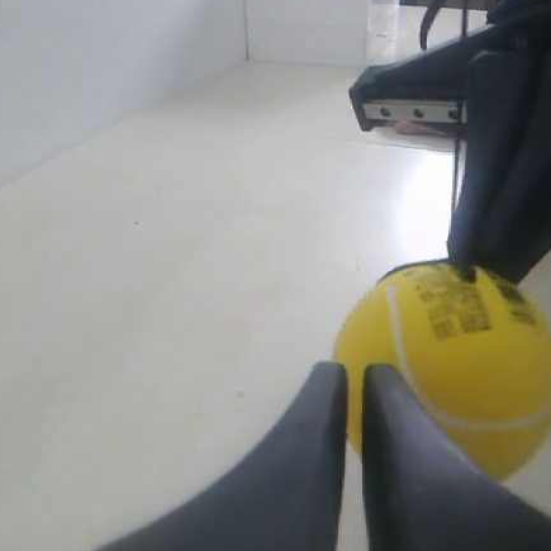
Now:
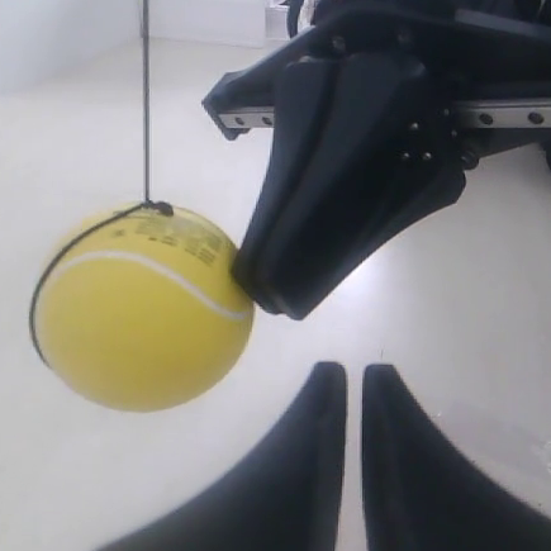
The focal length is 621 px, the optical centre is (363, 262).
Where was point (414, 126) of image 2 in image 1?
moved
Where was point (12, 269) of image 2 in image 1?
[152, 270]
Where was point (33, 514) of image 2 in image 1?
[188, 482]
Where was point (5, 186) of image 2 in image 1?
[140, 197]
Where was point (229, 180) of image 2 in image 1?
[334, 195]
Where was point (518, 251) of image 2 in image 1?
out of view
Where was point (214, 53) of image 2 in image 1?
[314, 73]
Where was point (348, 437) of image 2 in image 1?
moved
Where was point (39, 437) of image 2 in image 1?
[188, 417]
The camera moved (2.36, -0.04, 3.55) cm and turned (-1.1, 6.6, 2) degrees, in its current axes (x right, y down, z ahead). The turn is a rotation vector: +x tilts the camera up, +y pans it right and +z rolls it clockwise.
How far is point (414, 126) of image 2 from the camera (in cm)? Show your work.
Match in image 1: it moved, so can't triangulate
Depth: about 18.7 cm
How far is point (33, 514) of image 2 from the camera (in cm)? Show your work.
Match in image 1: (188, 482)
Lens distortion: small
Without the rotation = (188, 482) rotated by (1.1, -6.6, -2) degrees = (117, 484)
Shift in x = 117 - 33 = 84 px
Pixels from centre = 117 - 363 = -246 px
Depth = (focal length * move right - pixels from centre * move ahead) / shift = (621 * 2.36 - (-246) * 3.55) / 84 = (1465.56 - (-873.3)) / 84 = 2338.86 / 84 = 27.8 cm
